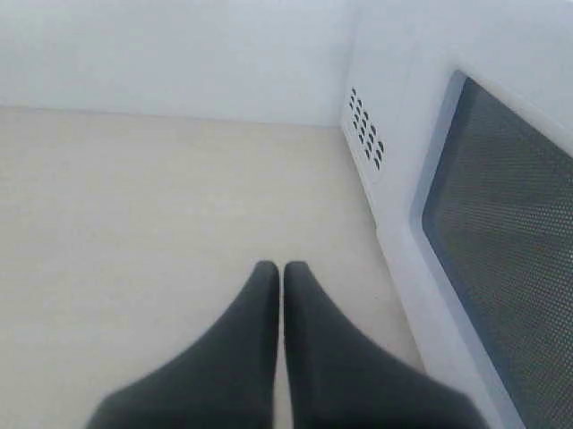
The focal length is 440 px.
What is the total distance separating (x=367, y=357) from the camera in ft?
0.22

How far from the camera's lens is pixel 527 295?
0.731 ft

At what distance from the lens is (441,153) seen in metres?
0.33

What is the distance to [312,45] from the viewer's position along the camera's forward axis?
62.6cm

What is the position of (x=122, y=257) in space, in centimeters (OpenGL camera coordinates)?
(-15.0, -5.8, -40.7)

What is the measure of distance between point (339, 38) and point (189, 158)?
270 mm

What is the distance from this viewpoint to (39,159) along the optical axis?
547mm

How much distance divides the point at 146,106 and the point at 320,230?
0.36 metres

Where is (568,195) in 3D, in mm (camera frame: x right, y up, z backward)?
(127, 0, -199)

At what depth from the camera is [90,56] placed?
61.6 cm

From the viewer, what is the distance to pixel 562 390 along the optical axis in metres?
0.20

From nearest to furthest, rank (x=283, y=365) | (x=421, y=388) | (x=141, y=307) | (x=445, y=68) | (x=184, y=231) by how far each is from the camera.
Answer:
(x=421, y=388), (x=283, y=365), (x=445, y=68), (x=141, y=307), (x=184, y=231)

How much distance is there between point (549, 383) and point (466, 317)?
0.07 metres

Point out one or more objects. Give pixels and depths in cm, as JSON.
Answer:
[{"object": "white wall", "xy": [171, 50], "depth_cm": 61.8}]

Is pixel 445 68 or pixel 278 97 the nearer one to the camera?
pixel 445 68

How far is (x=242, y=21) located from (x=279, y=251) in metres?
0.34

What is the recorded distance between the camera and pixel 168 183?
20.53 inches

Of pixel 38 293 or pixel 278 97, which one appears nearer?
pixel 38 293
